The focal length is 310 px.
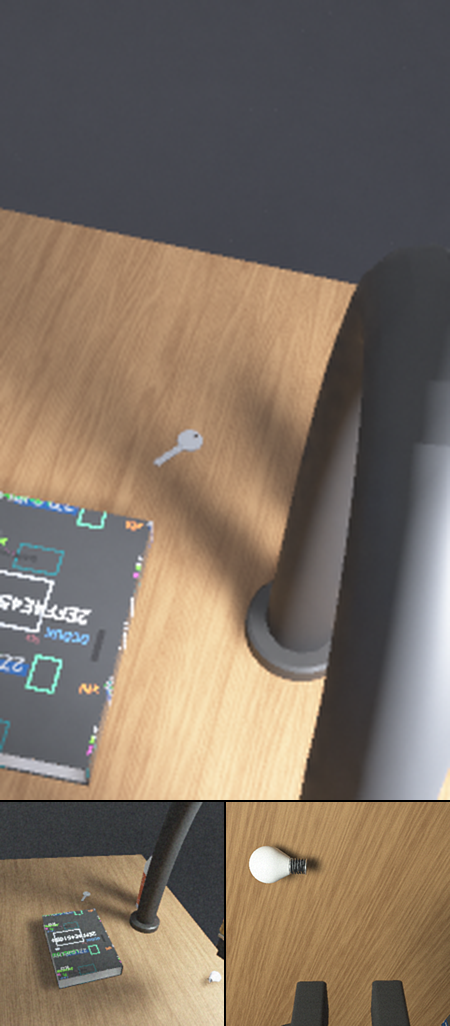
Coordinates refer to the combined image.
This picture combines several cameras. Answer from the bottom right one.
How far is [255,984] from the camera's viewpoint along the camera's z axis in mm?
315

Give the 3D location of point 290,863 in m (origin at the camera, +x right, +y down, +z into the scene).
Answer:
(-0.033, -0.035, 0.216)

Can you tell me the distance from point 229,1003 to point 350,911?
0.580ft

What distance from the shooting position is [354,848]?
0.226 metres

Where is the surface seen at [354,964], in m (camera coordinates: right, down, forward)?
(0.016, 0.048, 0.296)

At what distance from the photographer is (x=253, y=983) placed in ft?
1.031

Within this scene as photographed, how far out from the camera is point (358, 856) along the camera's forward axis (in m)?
0.230

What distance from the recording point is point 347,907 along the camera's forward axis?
0.844ft

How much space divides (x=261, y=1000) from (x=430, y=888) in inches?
8.26

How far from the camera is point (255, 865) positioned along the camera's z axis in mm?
209

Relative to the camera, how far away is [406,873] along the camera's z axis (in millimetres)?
237

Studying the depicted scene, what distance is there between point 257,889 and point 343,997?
0.148 meters

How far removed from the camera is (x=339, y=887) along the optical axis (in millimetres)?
246
